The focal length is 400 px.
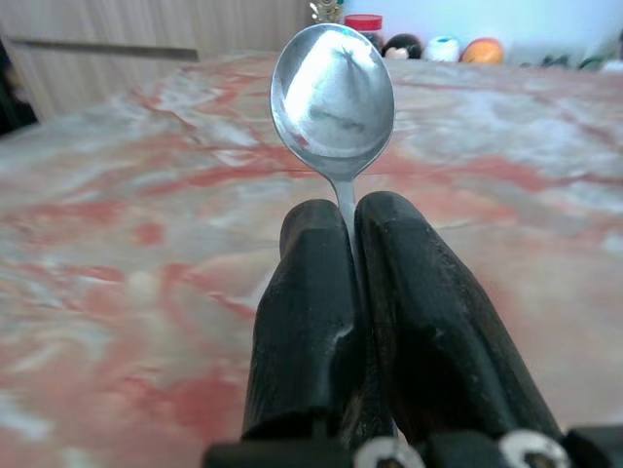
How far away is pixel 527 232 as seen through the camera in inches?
9.10

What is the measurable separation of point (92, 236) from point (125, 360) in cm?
10.5

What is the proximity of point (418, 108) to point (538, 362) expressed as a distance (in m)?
0.311

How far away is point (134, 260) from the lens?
0.220 meters

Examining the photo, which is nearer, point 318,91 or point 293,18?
point 318,91

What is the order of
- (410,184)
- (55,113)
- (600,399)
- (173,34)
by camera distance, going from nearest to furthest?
(600,399) < (410,184) < (173,34) < (55,113)

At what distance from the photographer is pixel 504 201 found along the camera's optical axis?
10.27 inches

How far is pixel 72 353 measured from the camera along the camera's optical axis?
0.169 metres

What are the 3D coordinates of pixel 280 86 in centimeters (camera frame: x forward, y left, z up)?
(11.8, 1.0, 4.4)

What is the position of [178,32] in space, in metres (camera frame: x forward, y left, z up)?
(0.708, 0.246, 0.362)

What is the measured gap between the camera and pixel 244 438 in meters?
0.064

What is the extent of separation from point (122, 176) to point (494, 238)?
0.270m

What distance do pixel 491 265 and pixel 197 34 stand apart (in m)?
0.694

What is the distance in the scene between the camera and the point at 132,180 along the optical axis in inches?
11.69

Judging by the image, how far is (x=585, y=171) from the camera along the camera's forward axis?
0.959ft

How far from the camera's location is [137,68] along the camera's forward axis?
77.7cm

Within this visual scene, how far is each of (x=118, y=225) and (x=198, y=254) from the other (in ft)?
0.219

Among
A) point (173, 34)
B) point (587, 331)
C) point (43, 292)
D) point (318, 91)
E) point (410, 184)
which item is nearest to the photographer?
point (318, 91)

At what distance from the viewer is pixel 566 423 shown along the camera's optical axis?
0.137 metres

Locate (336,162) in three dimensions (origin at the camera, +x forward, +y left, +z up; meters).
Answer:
(0.117, -0.007, 0.020)

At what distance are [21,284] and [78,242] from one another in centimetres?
3.8

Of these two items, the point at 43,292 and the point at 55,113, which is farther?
the point at 55,113

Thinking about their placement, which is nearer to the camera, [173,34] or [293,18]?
[173,34]
